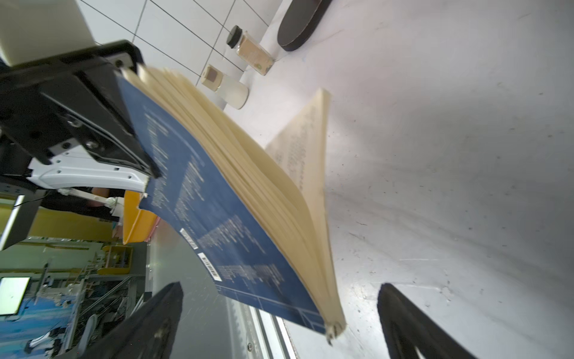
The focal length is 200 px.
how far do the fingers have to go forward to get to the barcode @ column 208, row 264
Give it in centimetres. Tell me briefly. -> I'd say 6.8 centimetres.
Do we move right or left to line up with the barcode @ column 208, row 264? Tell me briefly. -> Left, no doubt.
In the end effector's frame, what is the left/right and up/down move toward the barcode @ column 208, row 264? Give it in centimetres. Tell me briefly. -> Move the gripper 6.5 centimetres left and 5.8 centimetres down.
